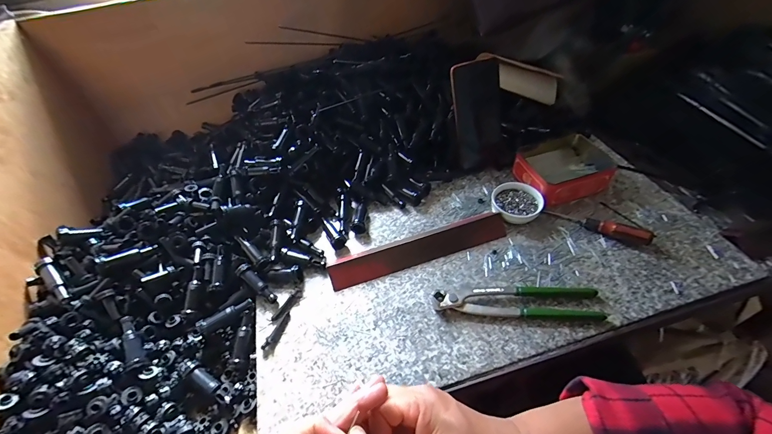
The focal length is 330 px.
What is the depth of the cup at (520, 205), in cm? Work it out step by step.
Edges: (490, 202), (544, 202)
True span across the line of sight ≈ 8.3 cm
Apparent span = 544 - 490 = 54 px
Distance = focal length * true span / apparent span = 330 * 8.3 / 54 = 50.7 cm
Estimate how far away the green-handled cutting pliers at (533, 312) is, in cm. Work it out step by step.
Edges: (435, 309), (603, 312)
True span across the line of sight ≈ 20.7 cm
Apparent span = sqrt((603 - 435)^2 + (312 - 309)^2) = 168 px
Distance = focal length * true span / apparent span = 330 * 20.7 / 168 = 40.7 cm
